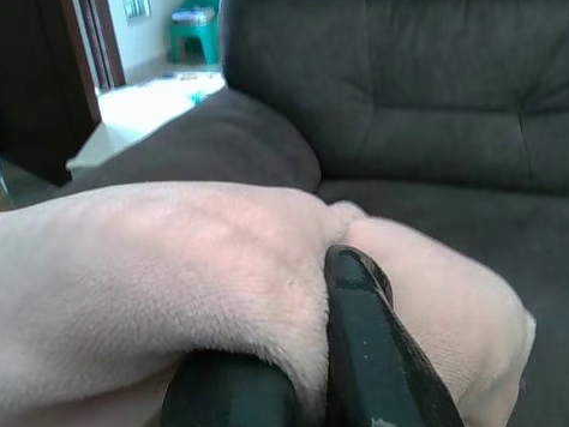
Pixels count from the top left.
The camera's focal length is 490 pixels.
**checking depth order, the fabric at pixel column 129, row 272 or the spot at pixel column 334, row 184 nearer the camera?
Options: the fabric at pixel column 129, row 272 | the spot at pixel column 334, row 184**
the fabric at pixel column 129, row 272

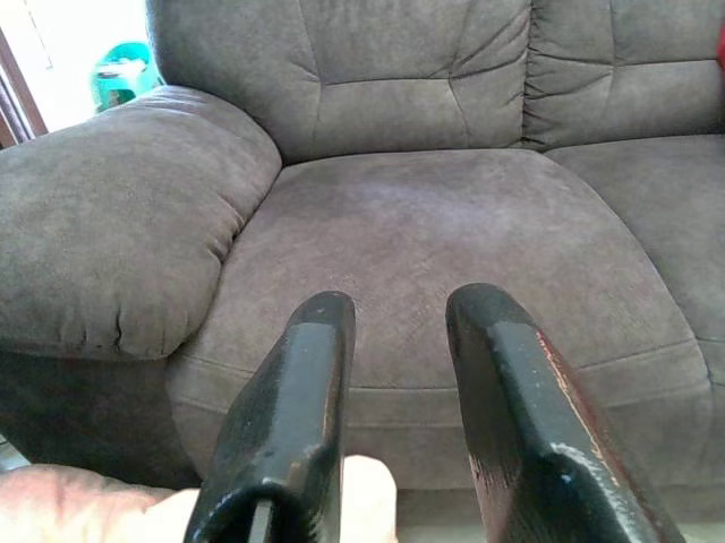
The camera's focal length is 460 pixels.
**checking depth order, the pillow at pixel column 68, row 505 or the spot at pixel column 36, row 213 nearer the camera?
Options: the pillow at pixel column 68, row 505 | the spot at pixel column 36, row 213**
the spot at pixel column 36, row 213

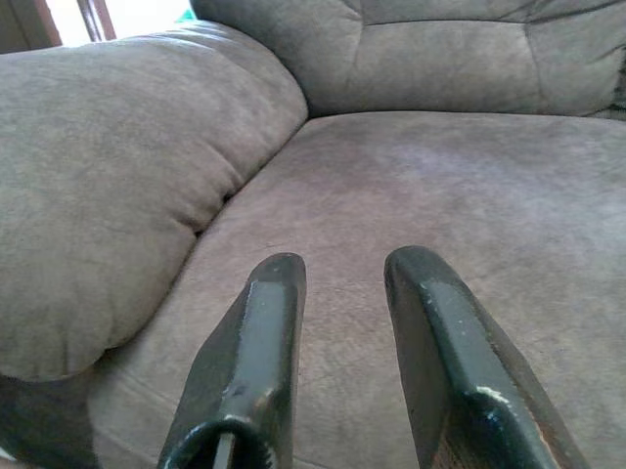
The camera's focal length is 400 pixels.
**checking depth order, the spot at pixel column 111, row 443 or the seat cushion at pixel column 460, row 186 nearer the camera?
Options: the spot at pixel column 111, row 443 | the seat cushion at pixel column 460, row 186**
the spot at pixel column 111, row 443

